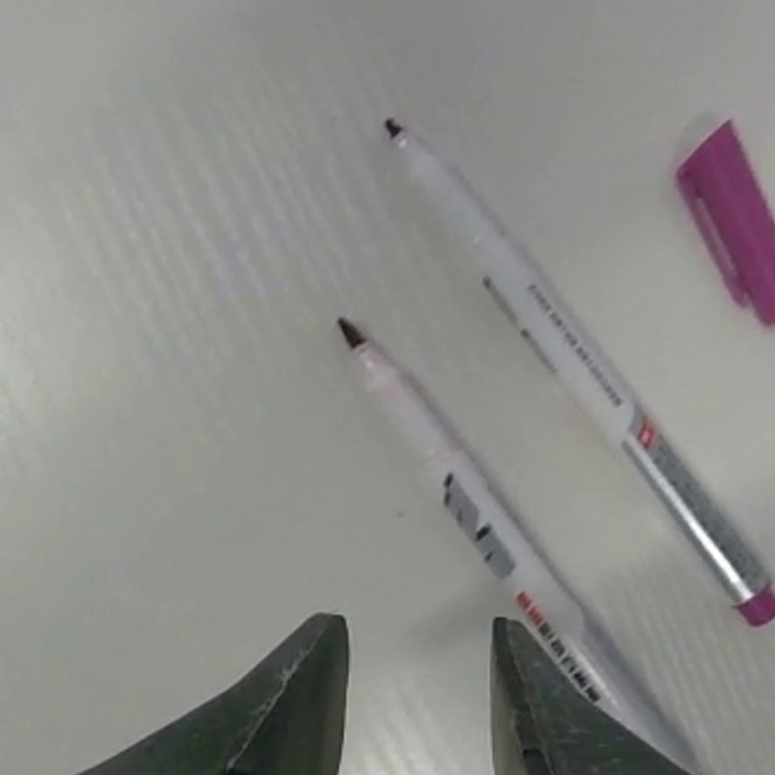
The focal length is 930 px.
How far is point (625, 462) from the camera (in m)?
0.20
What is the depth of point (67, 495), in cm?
18.9
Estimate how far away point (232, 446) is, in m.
0.19
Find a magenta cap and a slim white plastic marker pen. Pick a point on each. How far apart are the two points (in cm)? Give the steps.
Magenta cap: pixel (717, 180), depth ~ 18.9 cm
Slim white plastic marker pen: pixel (517, 286), depth ~ 19.1 cm
Offset across the image ~ 4.7 cm
Depth offset = 19.1 - 18.9 = 0.2 cm
Total distance = sqrt(offset across the image**2 + depth offset**2) = sqrt(4.7**2 + 0.2**2) = 4.7 cm
